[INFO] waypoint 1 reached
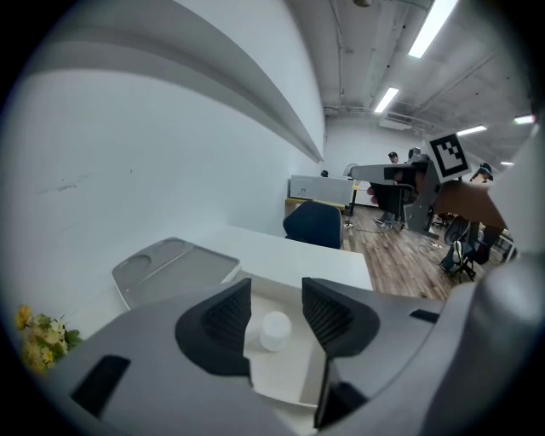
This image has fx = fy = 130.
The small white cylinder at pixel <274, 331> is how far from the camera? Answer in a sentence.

The small white cylinder at pixel <274, 331> sits about 125 mm away.

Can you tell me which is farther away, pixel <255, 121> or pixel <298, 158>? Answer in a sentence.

Pixel <298, 158> is the more distant one.

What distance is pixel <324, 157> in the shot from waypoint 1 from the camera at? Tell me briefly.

Somewhere near 4066 mm.

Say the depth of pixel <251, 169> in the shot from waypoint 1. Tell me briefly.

About 726 mm.

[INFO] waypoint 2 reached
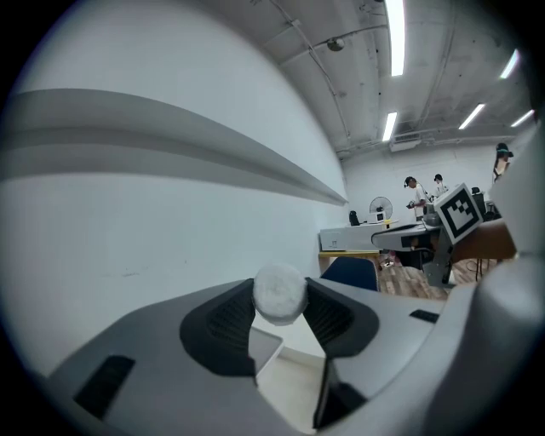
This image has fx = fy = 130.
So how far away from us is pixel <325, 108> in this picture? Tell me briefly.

Maybe 1886 mm.

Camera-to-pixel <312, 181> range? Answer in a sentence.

I'd say 1201 mm.

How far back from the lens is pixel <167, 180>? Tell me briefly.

Approximately 339 mm.

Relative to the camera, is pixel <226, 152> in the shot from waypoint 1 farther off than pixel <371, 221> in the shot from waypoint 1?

No.

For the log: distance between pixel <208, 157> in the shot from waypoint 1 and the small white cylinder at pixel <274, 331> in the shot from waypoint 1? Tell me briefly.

~555 mm

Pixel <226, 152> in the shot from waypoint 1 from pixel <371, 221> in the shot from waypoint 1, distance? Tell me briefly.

Around 3465 mm.

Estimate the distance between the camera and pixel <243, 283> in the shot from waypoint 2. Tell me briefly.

Looks like 90 mm.

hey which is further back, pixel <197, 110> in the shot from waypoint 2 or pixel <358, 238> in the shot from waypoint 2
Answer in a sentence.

I'd go with pixel <358, 238> in the shot from waypoint 2.

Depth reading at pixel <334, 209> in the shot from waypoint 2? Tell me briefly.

Roughly 2331 mm from the viewpoint.

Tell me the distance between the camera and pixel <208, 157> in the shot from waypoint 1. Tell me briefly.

Looks like 442 mm.

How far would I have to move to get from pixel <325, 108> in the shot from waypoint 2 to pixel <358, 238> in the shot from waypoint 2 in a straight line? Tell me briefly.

About 2389 mm apart.

